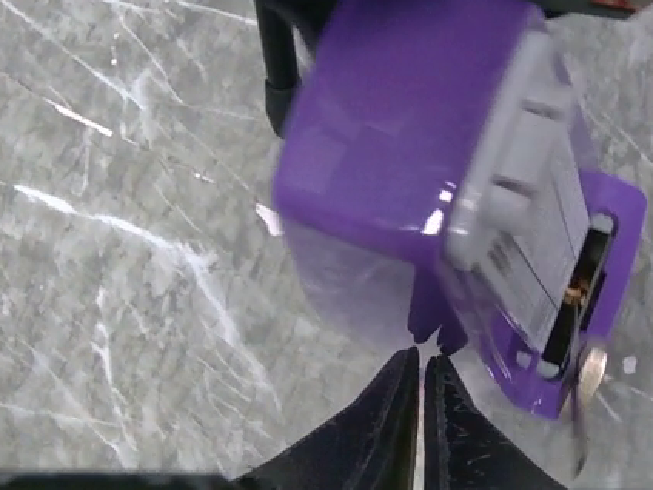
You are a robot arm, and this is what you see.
What's the distance from my viewpoint to the spot at pixel (241, 419) in inches? No need to be exact. Tell me briefly. 11 inches.
What is the depth value of the spot at pixel (162, 362) in inches? No need to be exact. Tell me briefly. Looks like 12 inches.
Which of the spot at pixel (421, 278) and the spot at pixel (23, 438) is at the greater distance from the camera? Answer in a sentence. It would be the spot at pixel (23, 438).
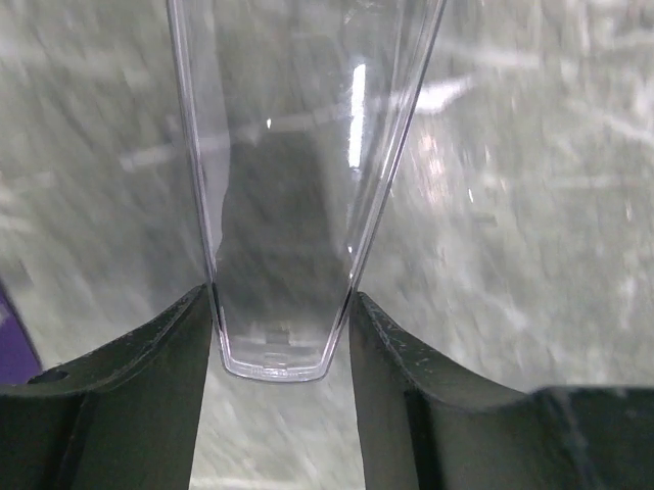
What's the distance from my viewpoint to the spot at pixel (401, 158) in inches? No need to be exact. Tell me briefly. 6 inches.
What is the depth value of the spot at pixel (88, 42) in inches? No need to be exact. Tell me briefly. Looks like 5 inches.
Which of the spot at pixel (86, 85) and the spot at pixel (572, 311) is at the greater distance from the camera? Answer in a sentence. It would be the spot at pixel (572, 311).
